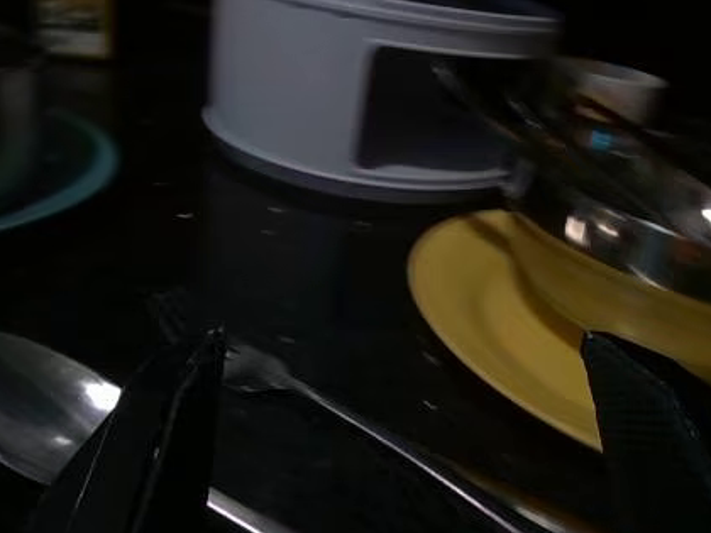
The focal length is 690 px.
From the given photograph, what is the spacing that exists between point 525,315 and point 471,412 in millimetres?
74

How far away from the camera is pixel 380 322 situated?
0.298m

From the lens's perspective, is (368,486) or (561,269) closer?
(368,486)

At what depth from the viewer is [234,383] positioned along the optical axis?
0.243 metres

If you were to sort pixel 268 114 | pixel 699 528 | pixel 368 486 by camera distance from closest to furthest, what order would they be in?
pixel 699 528, pixel 368 486, pixel 268 114

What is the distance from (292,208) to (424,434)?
7.77 inches

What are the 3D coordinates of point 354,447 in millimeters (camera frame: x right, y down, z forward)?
(0, 59, 224)

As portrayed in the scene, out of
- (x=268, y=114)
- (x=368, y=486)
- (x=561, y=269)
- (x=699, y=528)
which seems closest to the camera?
(x=699, y=528)

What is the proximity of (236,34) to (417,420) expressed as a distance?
0.284 m

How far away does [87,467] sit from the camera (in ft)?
0.242

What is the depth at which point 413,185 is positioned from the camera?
431 mm

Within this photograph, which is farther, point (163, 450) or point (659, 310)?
point (659, 310)

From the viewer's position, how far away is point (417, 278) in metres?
0.303

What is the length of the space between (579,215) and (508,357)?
62 millimetres

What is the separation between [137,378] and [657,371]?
0.068 m

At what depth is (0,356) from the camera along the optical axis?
0.692 ft

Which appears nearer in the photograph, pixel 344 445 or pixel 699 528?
pixel 699 528

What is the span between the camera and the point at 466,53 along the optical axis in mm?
400

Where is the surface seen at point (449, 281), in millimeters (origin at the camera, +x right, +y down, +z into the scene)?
(43, 7, 314)

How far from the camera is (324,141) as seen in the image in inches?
16.30

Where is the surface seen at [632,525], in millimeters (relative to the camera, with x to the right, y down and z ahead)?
(36, 34, 90)

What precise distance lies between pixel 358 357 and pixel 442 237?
103 mm

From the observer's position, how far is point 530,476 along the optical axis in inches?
8.80
